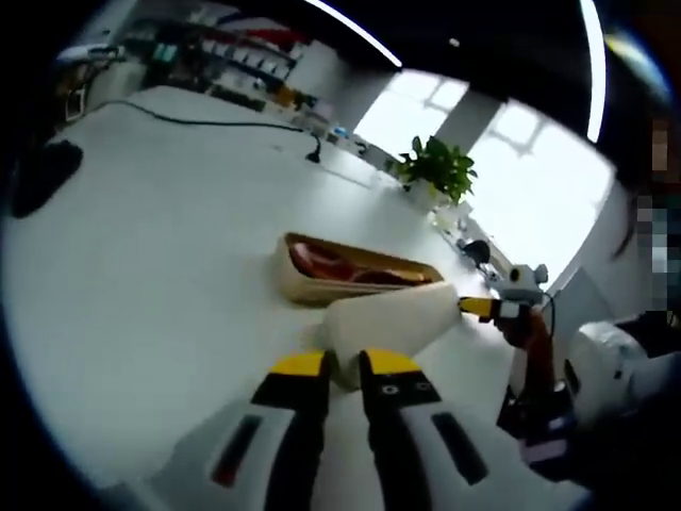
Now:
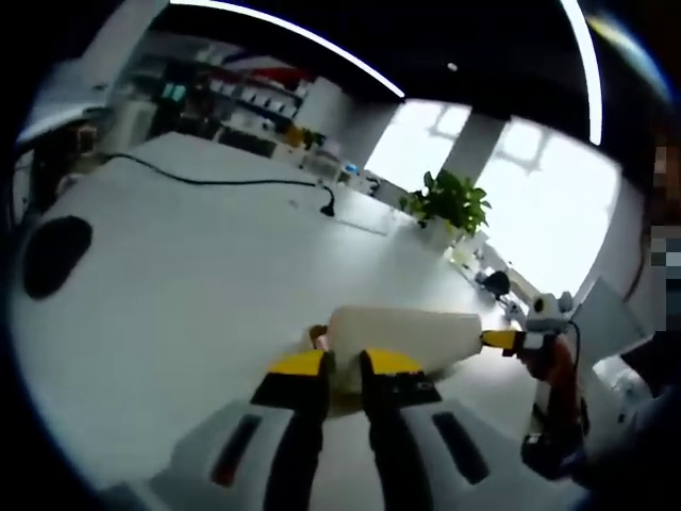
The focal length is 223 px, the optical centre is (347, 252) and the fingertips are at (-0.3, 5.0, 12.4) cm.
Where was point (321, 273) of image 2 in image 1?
[305, 215]
